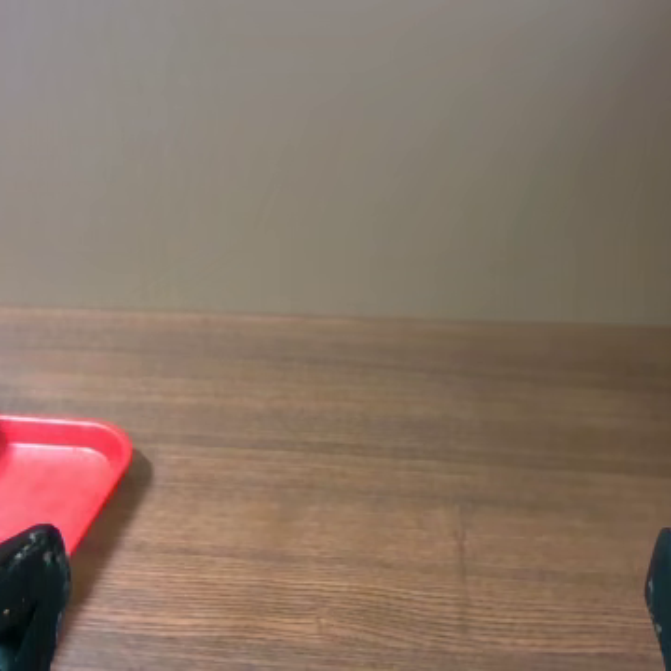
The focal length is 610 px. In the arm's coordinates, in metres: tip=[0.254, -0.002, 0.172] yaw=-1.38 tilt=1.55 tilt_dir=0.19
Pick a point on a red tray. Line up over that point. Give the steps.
Red tray: pixel (30, 472)
Where the gripper would land: below the picture
Error right in the picture ≈ -0.207 m
Error up in the picture ≈ 0.237 m
Picture right, in the arm's axes = (cos(yaw), sin(yaw)) = (cos(-1.38), sin(-1.38)) = (0.190, -0.982)
Picture up, in the arm's axes = (-sin(yaw), cos(yaw)) = (0.982, 0.190)
Move = error right × picture right + error up × picture up = -0.207 × (0.190, -0.982) + 0.237 × (0.982, 0.190) = (0.193, 0.248) m
Target = tip + move = (0.254, -0.002) + (0.193, 0.248) = (0.447, 0.246) m
Length of the move = √(0.193² + 0.248²) = 0.314 m
Lined up to begin with (within 0.02 m)? 0.314 ≥ 0.02, so no
